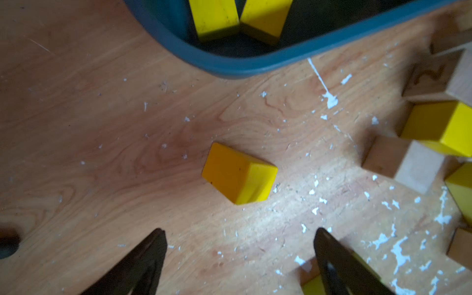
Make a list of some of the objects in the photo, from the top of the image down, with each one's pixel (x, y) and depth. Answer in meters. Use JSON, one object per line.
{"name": "yellow block", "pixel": [213, 19], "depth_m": 0.110}
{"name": "yellow block", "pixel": [264, 21], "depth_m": 0.111}
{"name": "wooden block", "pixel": [410, 163], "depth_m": 0.117}
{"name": "yellow block", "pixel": [243, 178], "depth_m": 0.110}

